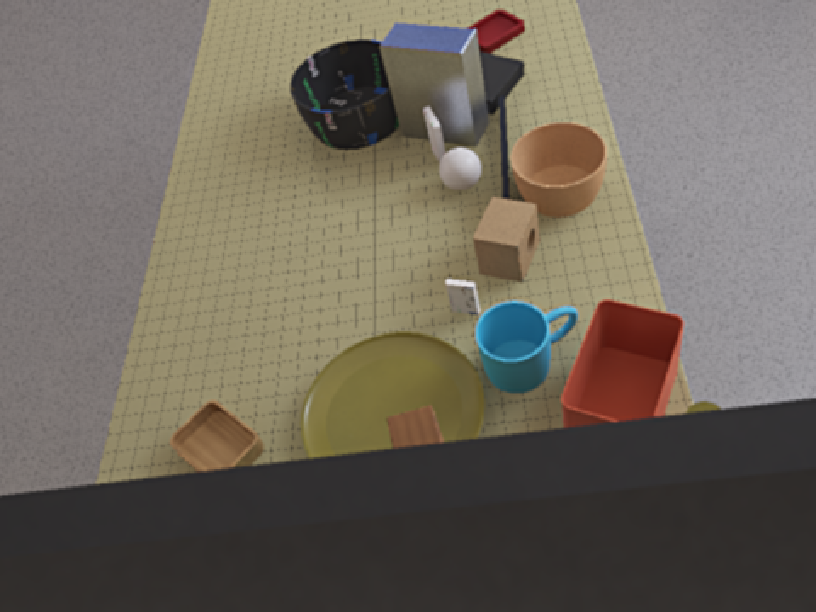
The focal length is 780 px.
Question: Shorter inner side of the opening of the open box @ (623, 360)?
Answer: approximately 8.5 centimeters

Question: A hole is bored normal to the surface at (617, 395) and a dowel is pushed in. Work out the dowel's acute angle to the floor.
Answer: approximately 90 degrees

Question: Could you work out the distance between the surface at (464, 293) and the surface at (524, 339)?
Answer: approximately 8.7 centimeters

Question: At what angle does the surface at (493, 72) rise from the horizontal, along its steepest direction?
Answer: approximately 0 degrees

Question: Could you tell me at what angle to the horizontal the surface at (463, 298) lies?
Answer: approximately 90 degrees

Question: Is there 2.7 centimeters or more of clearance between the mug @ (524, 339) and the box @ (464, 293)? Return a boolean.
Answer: true

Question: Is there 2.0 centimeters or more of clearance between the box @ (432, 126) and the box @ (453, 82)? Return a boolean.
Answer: false

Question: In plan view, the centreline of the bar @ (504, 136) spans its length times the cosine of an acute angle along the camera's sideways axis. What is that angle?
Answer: approximately 87 degrees

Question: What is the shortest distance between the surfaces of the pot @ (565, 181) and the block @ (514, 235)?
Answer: approximately 3.2 centimeters

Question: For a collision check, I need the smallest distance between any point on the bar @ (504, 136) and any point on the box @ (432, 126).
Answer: approximately 7.6 centimeters

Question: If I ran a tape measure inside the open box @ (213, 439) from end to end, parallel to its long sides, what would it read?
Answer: approximately 8.4 centimeters

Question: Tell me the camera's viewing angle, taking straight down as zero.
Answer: approximately 39 degrees

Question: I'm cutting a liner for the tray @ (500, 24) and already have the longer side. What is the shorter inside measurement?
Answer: approximately 5.4 centimeters

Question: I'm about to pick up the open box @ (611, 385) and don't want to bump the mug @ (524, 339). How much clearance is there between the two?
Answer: approximately 2.8 centimeters

